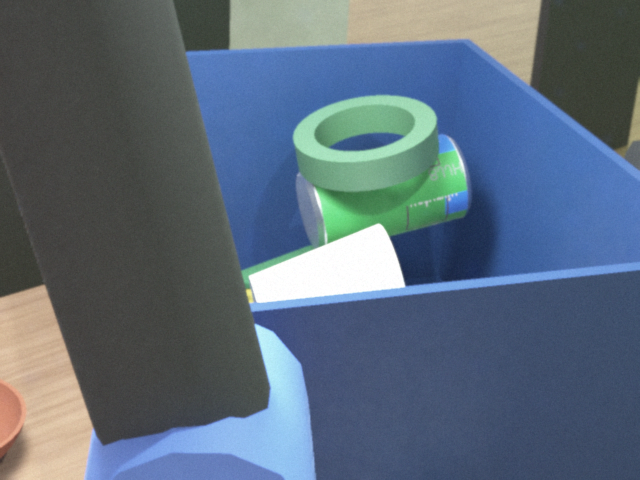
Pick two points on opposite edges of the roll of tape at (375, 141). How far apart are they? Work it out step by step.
Actual size ~ 10.4 cm
Edge pixels: (296, 155), (437, 131)
Size in the image = sqrt((437 - 296)**2 + (155 - 131)**2) = 143 px
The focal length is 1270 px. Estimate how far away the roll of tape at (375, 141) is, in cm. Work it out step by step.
Depth = focal length * actual size / size in the image = 1270 * 10.4 / 143 = 92.4 cm
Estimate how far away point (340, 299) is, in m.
0.639
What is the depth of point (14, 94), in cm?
43.9
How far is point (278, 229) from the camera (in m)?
1.062
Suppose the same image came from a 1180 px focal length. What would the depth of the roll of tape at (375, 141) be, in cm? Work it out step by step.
Depth = focal length * actual size / size in the image = 1180 * 10.4 / 143 = 85.8 cm
